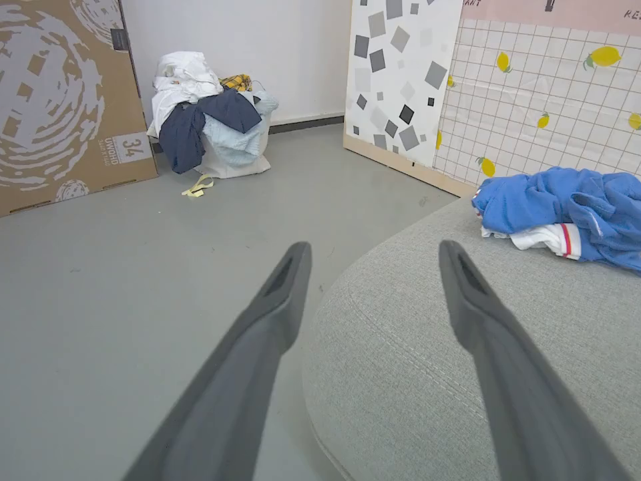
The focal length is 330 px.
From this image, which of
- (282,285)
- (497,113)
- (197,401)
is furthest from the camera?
(497,113)

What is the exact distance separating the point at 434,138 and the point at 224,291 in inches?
37.34

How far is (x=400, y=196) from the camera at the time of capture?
125.0cm

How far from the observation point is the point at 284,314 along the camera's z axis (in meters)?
0.085

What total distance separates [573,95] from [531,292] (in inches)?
34.23

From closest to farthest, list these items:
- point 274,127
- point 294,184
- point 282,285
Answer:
point 282,285 < point 294,184 < point 274,127

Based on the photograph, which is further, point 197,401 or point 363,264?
point 363,264

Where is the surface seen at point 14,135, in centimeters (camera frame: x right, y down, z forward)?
(-90.5, -31.0, 101.7)

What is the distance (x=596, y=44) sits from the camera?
736mm

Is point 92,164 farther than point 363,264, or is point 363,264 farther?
point 92,164

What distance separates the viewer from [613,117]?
765mm

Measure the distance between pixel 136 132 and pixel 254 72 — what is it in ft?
2.283

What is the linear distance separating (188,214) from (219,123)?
0.326m

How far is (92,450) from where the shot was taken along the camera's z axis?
540mm

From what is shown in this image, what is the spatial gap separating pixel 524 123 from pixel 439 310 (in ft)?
3.137

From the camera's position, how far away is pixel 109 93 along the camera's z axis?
1.099 meters

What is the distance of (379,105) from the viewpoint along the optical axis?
1.380 metres

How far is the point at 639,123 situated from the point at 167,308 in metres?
1.276

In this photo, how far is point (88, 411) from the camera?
0.594m

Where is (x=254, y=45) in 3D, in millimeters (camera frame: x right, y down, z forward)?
(-315, -939, 1559)

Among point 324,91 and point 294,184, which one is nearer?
point 294,184

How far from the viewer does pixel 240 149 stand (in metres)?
1.201

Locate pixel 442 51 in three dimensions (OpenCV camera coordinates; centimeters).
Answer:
(42.6, -67.0, 107.1)
